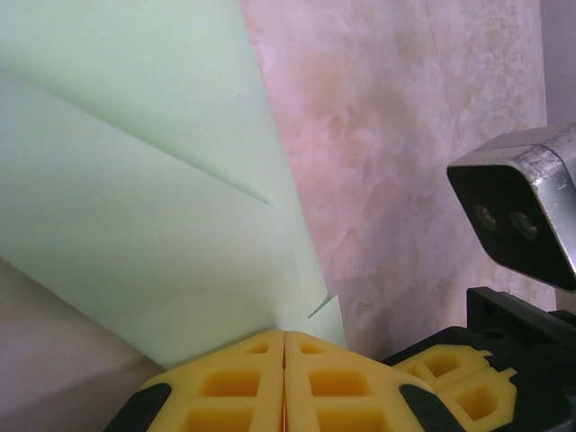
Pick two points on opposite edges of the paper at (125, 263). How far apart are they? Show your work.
True span ≈ 3.5 cm
Edge pixels: (97, 321), (178, 160)
Apparent span = √((178 - 97)² + (321 - 160)²) = 180 px
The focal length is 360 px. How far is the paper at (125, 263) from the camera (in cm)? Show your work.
Distance from the camera = focal length × true span / apparent span = 360 × 3.5 / 180 = 7.0 cm
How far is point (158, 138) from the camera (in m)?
0.073
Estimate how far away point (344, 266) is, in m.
0.126
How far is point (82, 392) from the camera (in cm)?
6.6
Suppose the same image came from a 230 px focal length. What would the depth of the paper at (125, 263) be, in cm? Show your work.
Distance from the camera = focal length × true span / apparent span = 230 × 3.5 / 180 = 4.5 cm
